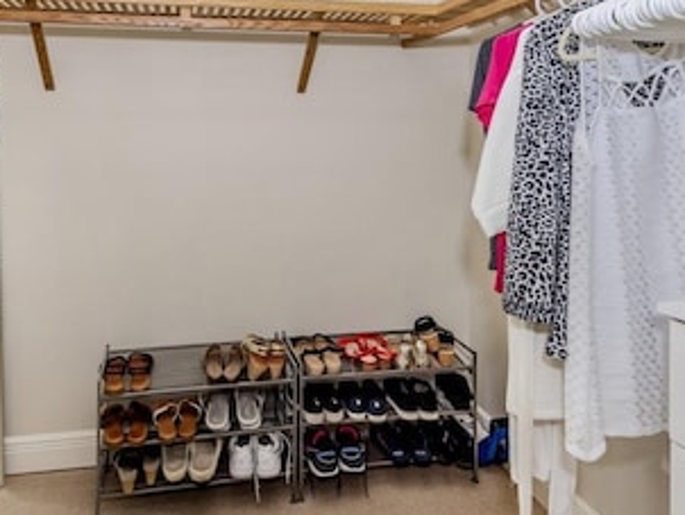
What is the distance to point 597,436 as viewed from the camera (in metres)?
1.39

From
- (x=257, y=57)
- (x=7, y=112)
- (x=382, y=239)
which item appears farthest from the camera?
(x=382, y=239)

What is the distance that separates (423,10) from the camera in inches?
73.3

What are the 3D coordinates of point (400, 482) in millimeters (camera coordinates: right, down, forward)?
(159, 813, 2287)

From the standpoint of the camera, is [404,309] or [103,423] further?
[404,309]

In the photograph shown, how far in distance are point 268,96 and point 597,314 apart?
135cm

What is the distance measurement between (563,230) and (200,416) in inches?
54.5

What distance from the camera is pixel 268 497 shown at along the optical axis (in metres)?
2.09

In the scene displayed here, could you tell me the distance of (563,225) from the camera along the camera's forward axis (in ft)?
4.53

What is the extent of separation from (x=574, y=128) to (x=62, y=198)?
1699mm

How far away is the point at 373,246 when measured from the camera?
7.86ft

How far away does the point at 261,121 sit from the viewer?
6.90 feet

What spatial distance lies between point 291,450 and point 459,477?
2.25ft

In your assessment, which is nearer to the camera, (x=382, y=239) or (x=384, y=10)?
(x=384, y=10)

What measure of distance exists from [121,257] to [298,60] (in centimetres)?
110

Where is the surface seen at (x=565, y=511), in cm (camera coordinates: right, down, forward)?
(50, 59, 162)

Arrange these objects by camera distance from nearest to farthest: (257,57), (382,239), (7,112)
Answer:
(7,112), (257,57), (382,239)

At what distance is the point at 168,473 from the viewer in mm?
1894

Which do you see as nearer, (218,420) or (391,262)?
(218,420)

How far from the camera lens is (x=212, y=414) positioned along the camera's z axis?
6.55 ft

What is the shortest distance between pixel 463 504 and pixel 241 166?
4.80 ft

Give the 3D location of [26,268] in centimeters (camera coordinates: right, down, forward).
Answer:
(-125, 6, 186)

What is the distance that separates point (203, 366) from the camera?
6.77ft
